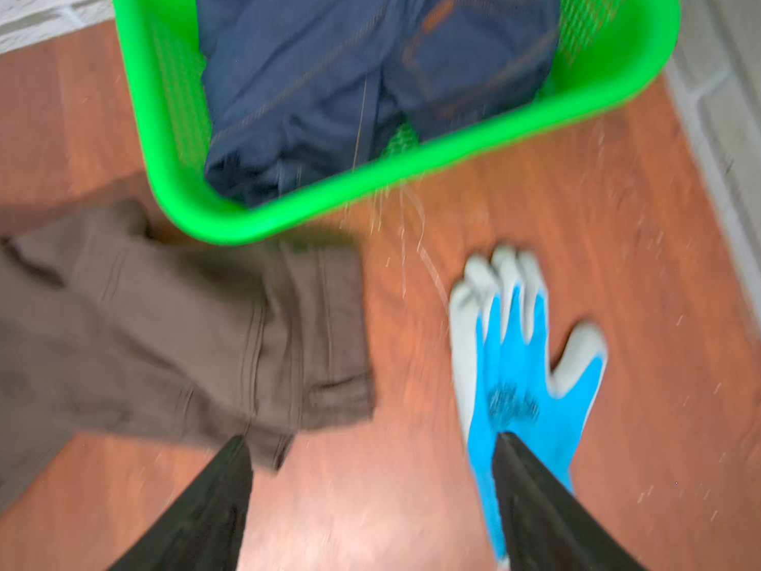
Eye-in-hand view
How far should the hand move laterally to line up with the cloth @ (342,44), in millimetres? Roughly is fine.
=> Left: 35 mm.
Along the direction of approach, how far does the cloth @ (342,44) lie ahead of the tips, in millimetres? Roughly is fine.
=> Approx. 281 mm.
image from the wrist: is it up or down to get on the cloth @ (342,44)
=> Up.
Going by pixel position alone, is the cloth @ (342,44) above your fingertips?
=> Yes.
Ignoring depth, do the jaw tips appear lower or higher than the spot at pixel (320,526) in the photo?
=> Higher.
